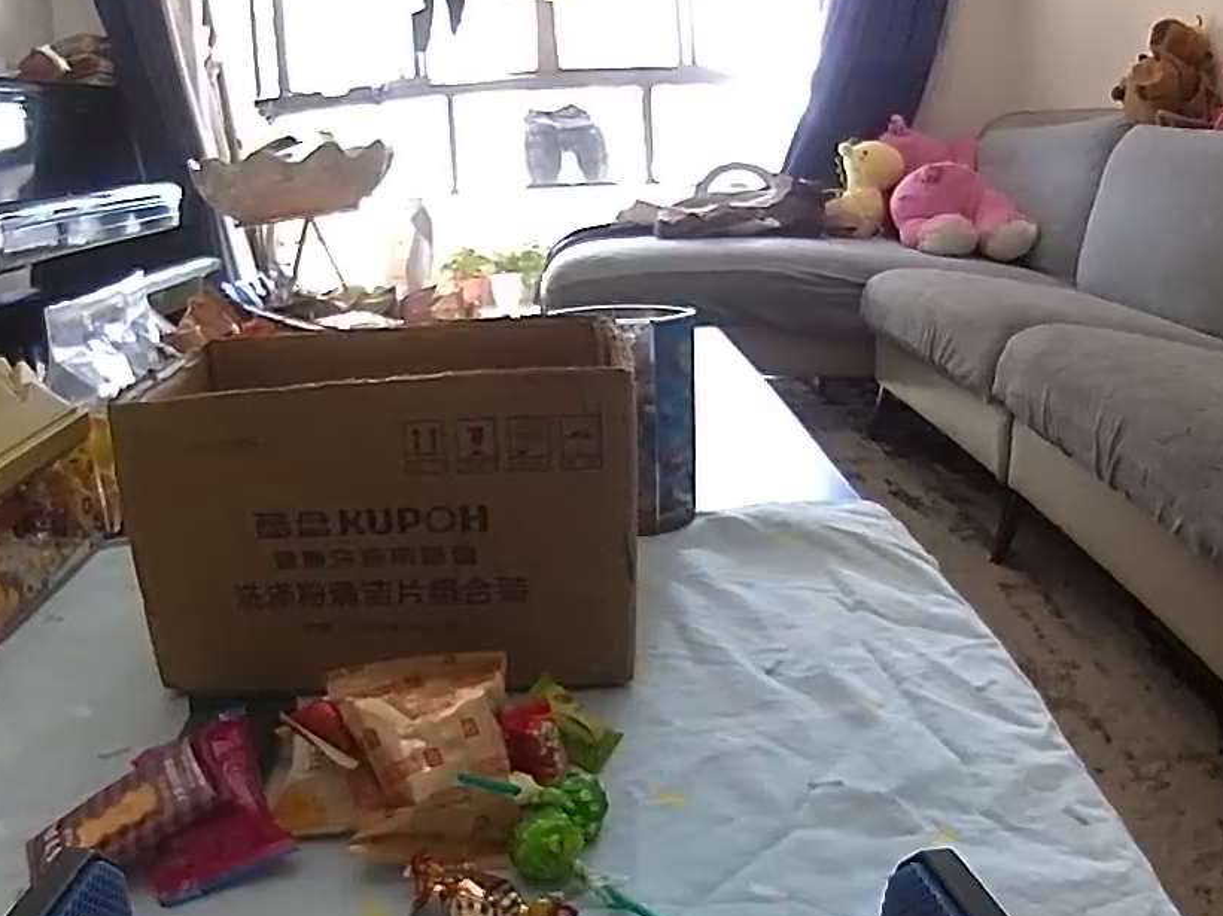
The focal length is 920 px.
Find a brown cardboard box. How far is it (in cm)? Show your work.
Pixel: (373, 492)
Edge pixels: (126, 511), (634, 499)
Span in pixels = √((634 − 126)² + (511 − 499)²) = 508 px
True span ≈ 22.5 cm
Depth = focal length × true span ÷ span in pixels = 920 × 22.5 ÷ 508 = 40.7 cm
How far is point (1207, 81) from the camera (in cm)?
143.8
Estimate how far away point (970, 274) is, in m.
1.670
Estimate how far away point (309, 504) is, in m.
0.386
